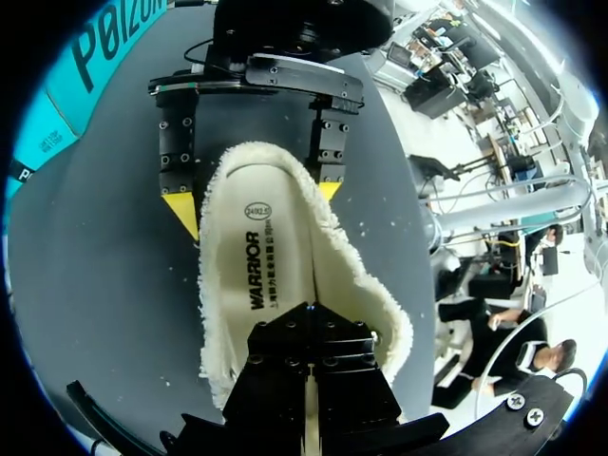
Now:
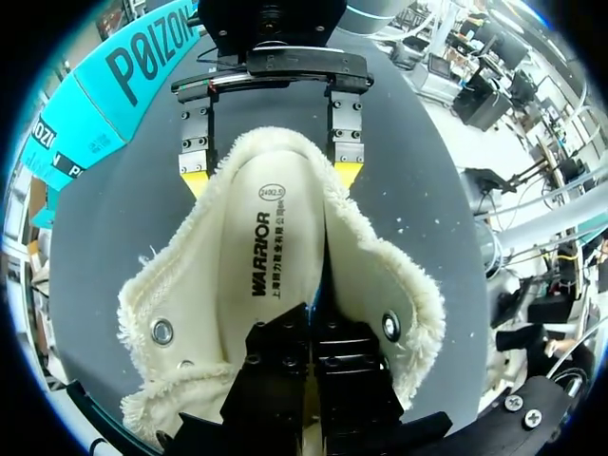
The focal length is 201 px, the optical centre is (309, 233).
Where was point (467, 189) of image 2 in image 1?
[412, 176]
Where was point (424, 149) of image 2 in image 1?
[384, 156]
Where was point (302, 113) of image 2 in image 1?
[274, 114]
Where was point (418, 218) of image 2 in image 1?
[377, 222]
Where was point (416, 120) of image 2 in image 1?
[380, 125]
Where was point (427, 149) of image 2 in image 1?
[387, 155]
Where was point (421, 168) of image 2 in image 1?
[381, 175]
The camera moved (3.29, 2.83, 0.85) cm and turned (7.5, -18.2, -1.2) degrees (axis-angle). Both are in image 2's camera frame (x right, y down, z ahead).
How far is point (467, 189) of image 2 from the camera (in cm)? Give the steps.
In image 1: (412, 176)
Lens distortion: too large to triangulate
Estimated depth ≈ 68.2 cm
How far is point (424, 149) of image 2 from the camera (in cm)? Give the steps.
In image 1: (384, 156)
Lens distortion: too large to triangulate
Estimated depth ≈ 18.4 cm
